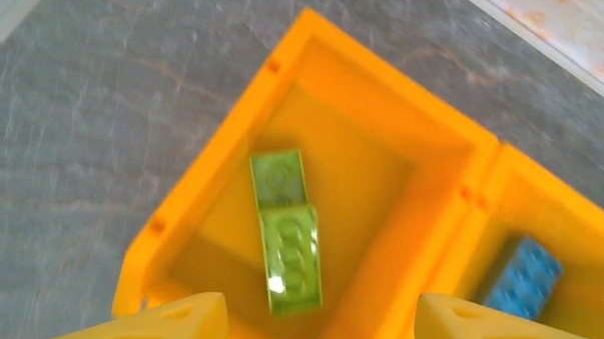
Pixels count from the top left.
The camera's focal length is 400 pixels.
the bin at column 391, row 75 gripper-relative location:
Right 0.034 meters / up 0.027 meters / forward 0.126 meters
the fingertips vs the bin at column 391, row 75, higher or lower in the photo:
Lower
